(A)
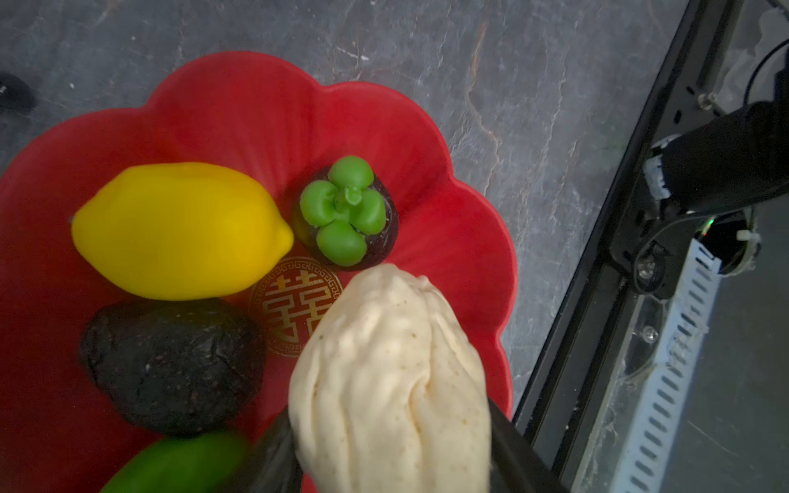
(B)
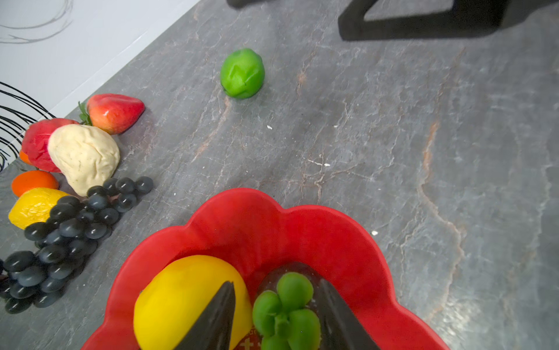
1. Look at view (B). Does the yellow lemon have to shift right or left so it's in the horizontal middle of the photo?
right
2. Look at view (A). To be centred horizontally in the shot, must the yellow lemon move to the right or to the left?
right
